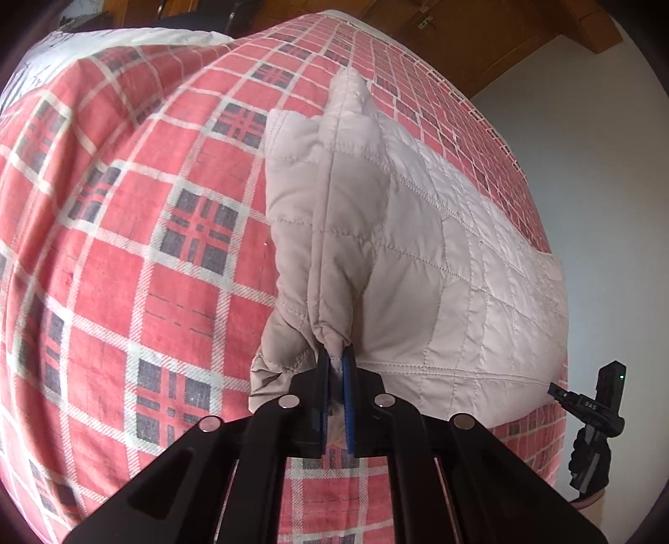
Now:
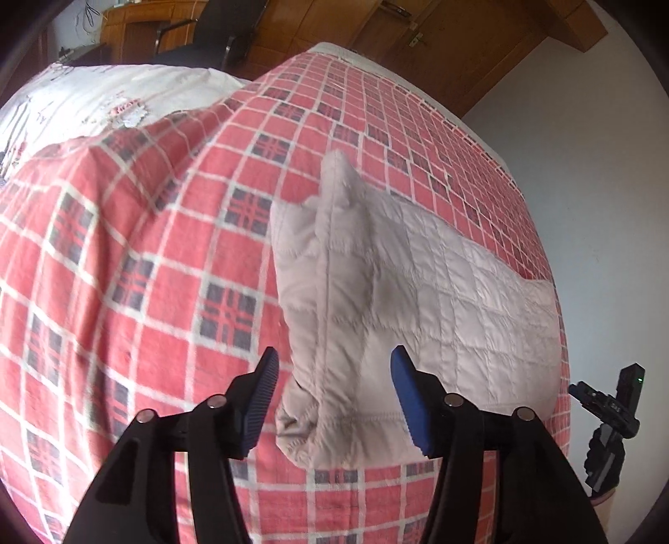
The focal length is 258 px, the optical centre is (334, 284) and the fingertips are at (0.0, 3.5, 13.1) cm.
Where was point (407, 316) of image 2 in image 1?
[431, 245]
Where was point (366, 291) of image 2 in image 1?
[379, 201]
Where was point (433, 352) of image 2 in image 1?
[459, 297]
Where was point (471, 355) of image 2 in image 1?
[500, 309]
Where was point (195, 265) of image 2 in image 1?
[169, 170]
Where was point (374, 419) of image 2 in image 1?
[384, 369]
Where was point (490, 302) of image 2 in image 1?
[511, 259]
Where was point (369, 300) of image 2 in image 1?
[382, 215]
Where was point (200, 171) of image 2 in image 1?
[193, 87]
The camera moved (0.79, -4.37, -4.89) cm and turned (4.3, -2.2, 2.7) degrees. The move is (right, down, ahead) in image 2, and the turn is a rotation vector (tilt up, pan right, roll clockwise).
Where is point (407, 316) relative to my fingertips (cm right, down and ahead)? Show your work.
In image 1: (431, 245)
Lens distortion: small
Corrected for the turn = (431, 245) rotated by (-4.3, 2.2, -2.7) degrees = (440, 259)
Shift in y = 259 - 316 = -57 px
Pixels from centre = 259 - 284 = -25 px
Depth = (focal length * move down - pixels from centre * move ahead) / shift = (258 * (-4.37) - (-25) * (-4.89)) / (-57) = (-1127.46 - 122.25) / (-57) = -1249.71 / (-57) = 21.9 cm
Right of the camera: about 6.4 cm
Down from the camera: about 2.9 cm
Offset = (right, down, depth) - fingertips = (6.4, 2.9, 21.9) - (0.0, 3.5, 13.1) = (6.4, -0.6, 8.8) cm
Between the fingers? no
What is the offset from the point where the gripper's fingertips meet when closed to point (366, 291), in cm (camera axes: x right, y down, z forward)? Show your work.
In image 1: (379, 201)
Lens distortion: small
Corrected for the turn = (379, 201) rotated by (-4.3, 2.2, -2.7) degrees = (385, 219)
Shift in y = 219 - 291 = -72 px
Pixels from centre = 219 - 284 = -65 px
Depth = (focal length * move down - pixels from centre * move ahead) / shift = (258 * (-4.37) - (-65) * (-4.89)) / (-72) = (-1127.46 - 317.85) / (-72) = -1445.31 / (-72) = 20.1 cm
Right of the camera = (x - centre x) * depth / focal length = (366 - 334) * 20.1 / 258 = 2.5 cm
Down from the camera = (y - centre y) * depth / focal length = (291 - 284) * 20.1 / 258 = 0.5 cm
Offset = (right, down, depth) - fingertips = (2.5, 0.5, 20.1) - (0.0, 3.5, 13.1) = (2.5, -3.0, 7.0) cm
Between the fingers? no
